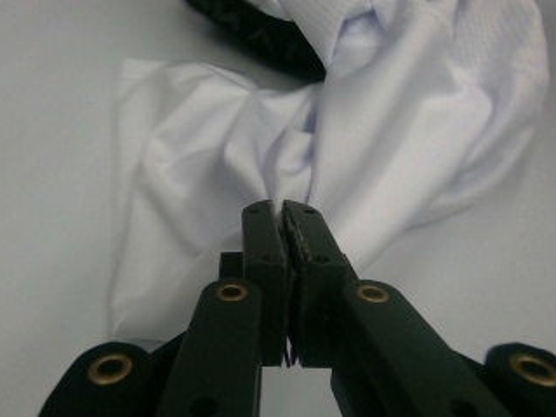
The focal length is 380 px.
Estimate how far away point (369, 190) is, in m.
0.130
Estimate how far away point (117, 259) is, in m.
0.155
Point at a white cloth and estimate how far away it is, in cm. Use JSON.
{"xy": [381, 145], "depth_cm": 13.4}
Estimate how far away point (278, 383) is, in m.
0.131
